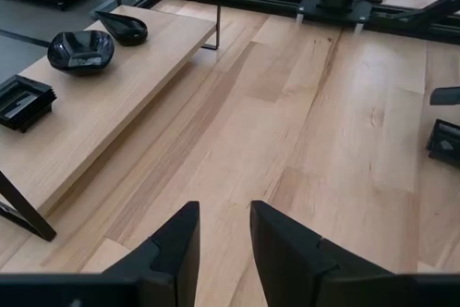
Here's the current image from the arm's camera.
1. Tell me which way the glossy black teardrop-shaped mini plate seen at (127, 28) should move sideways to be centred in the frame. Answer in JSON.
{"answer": "right"}
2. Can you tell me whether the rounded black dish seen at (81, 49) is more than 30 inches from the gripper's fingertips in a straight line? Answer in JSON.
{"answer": false}
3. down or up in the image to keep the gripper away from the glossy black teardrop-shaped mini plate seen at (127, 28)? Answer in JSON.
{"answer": "down"}
